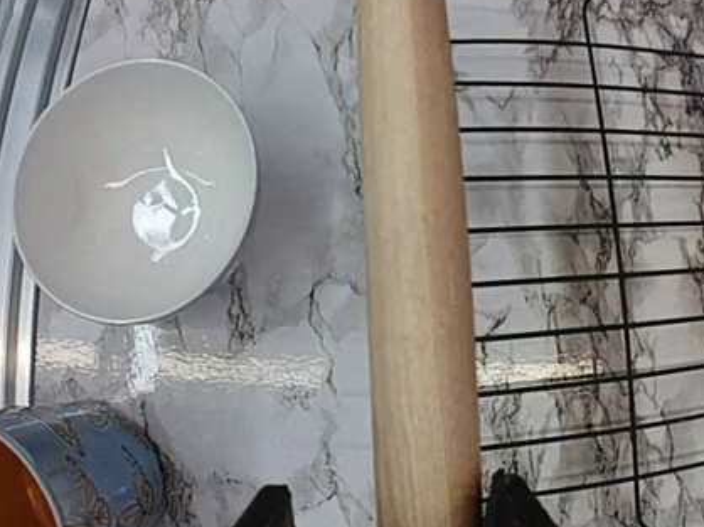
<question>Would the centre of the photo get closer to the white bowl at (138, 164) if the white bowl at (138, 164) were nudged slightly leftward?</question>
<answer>No</answer>
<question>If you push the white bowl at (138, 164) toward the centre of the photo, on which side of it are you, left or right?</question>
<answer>Left</answer>
